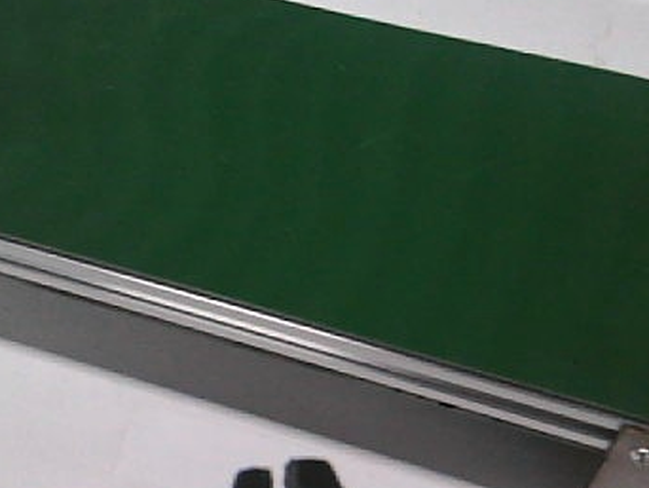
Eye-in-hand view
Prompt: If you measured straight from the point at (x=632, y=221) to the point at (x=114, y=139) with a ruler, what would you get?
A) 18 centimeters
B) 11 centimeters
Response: A) 18 centimeters

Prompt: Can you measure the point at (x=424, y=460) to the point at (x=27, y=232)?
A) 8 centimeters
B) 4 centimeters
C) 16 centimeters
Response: C) 16 centimeters

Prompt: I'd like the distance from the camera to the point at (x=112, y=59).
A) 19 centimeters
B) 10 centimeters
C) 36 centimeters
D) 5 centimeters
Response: C) 36 centimeters

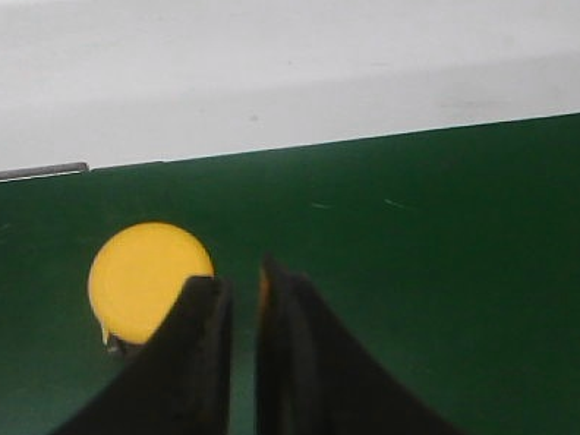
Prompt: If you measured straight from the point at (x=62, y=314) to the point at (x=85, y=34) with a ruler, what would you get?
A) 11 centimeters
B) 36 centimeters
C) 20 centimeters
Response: C) 20 centimeters

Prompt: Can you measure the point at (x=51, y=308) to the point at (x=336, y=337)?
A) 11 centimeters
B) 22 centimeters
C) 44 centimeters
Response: B) 22 centimeters

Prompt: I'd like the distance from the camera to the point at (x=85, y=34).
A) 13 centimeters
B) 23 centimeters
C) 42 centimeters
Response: C) 42 centimeters

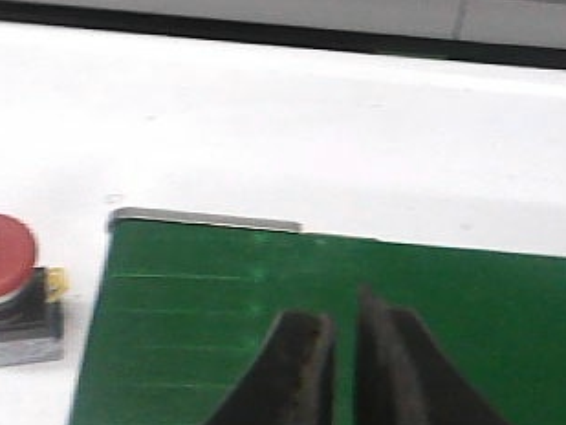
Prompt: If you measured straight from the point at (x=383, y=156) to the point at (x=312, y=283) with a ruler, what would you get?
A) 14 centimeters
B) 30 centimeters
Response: A) 14 centimeters

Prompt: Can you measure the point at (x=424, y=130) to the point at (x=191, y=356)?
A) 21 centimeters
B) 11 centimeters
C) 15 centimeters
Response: A) 21 centimeters

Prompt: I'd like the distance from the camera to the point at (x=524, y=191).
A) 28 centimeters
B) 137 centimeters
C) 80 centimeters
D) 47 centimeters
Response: D) 47 centimeters

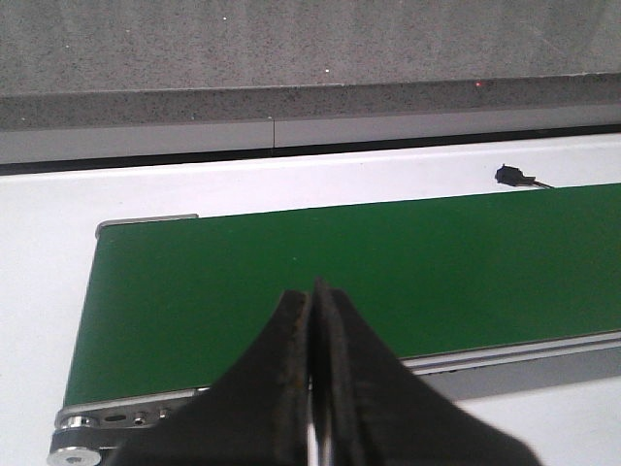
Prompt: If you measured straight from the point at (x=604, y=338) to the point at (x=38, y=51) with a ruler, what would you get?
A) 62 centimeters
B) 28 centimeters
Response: A) 62 centimeters

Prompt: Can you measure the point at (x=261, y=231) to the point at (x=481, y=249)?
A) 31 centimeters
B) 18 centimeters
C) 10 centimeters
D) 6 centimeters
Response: B) 18 centimeters

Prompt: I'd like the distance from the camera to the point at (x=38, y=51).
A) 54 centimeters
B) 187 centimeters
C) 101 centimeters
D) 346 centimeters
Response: A) 54 centimeters

